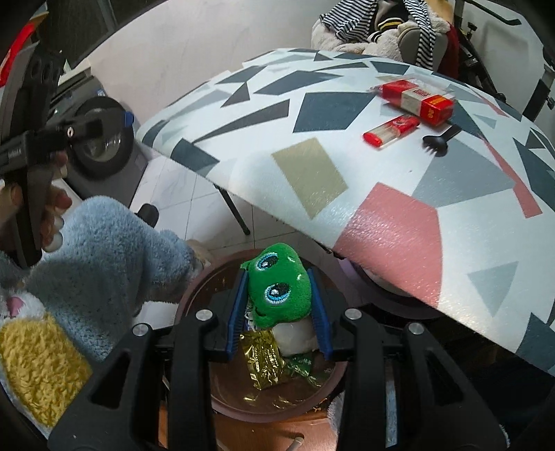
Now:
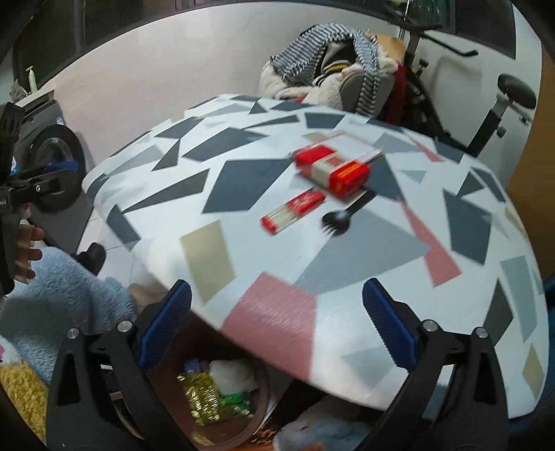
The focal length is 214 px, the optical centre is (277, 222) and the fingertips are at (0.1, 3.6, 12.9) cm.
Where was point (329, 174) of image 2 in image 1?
[420, 102]
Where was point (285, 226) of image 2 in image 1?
[389, 143]
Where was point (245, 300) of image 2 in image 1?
[362, 212]
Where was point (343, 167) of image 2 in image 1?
[431, 98]
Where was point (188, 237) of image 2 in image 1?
[281, 153]
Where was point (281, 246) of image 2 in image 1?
[389, 160]
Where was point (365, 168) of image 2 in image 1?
[449, 102]
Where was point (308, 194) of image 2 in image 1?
[404, 118]
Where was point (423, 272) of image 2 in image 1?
[515, 202]
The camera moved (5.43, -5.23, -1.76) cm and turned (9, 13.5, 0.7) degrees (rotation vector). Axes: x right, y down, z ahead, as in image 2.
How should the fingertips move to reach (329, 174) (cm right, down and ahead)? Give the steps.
In image 1: (420, 102)
Lens distortion: too large to triangulate
Depth by eye ≈ 25.0 cm
Right of the camera ≈ 6.2 cm
Down from the camera ≈ -5.8 cm
From the fingertips = (right, down, depth) - fingertips = (6.2, -5.8, 25.0) - (0.1, 3.6, 12.9) = (6.1, -9.4, 12.1) cm
Would closing now pinch that exact spot? no
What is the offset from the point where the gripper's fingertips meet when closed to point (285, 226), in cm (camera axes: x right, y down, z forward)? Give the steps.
In image 1: (389, 143)
Lens distortion: too large to triangulate
Depth by eye ≈ 23.1 cm
Right of the camera = (x - centre x) × depth / focal length = (285 - 277) × 23.1 / 214 = 0.9 cm
Down from the camera = (y - centre y) × depth / focal length = (226 - 222) × 23.1 / 214 = 0.4 cm
From the fingertips = (right, down, depth) - fingertips = (0.9, 0.4, 23.1) - (0.1, 3.6, 12.9) = (0.8, -3.2, 10.2) cm
Would closing now pinch that exact spot? no
